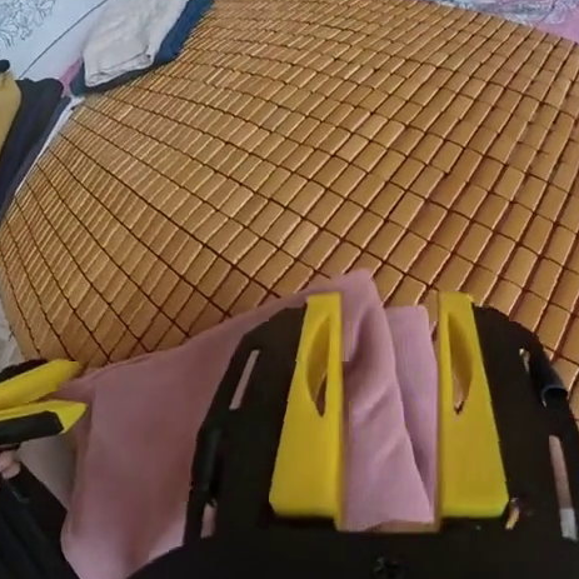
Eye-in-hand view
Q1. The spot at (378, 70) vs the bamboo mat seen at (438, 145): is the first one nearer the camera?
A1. No.

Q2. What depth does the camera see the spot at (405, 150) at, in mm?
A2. Roughly 375 millimeters.

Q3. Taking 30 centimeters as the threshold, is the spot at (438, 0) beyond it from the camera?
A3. Yes.

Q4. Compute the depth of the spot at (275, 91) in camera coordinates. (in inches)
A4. I'd say 19.4 inches.

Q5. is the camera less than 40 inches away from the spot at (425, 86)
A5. Yes.

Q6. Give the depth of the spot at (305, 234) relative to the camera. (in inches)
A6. Roughly 14.6 inches from the viewpoint.

